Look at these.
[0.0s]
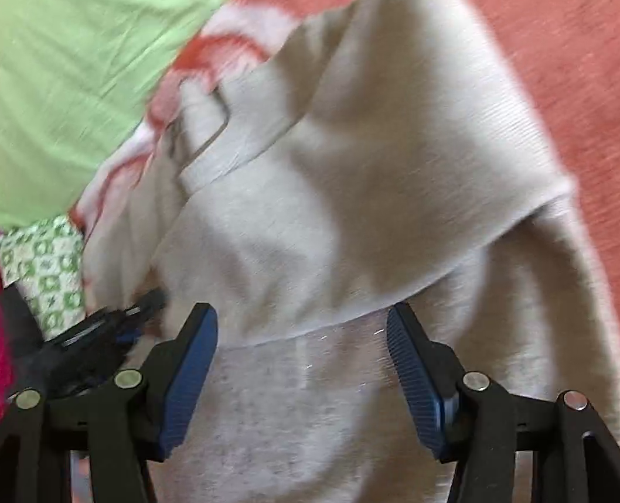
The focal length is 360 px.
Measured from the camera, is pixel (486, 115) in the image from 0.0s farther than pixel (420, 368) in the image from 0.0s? Yes
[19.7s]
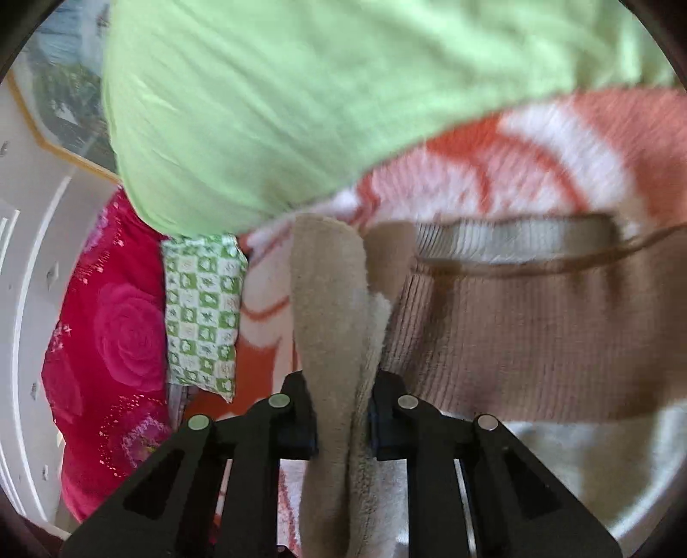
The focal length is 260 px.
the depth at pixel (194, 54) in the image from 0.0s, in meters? 0.322m
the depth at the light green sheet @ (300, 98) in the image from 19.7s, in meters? 0.150m
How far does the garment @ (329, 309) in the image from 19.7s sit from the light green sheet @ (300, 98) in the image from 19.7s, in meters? 0.149m
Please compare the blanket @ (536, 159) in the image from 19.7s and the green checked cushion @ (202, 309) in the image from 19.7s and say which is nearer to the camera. The blanket
